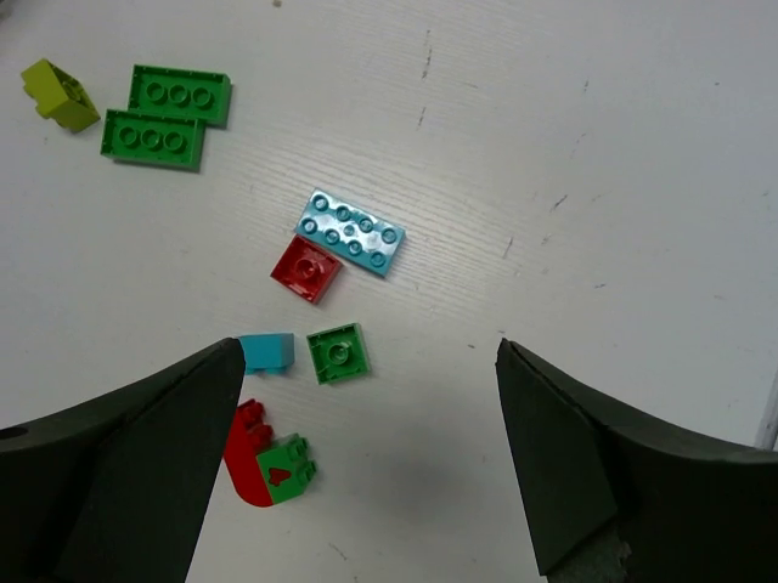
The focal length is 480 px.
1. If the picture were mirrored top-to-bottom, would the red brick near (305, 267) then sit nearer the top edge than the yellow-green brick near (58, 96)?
yes
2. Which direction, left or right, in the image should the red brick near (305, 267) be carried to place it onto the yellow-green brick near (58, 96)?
left
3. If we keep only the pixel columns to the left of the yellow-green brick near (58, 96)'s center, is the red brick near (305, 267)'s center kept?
no
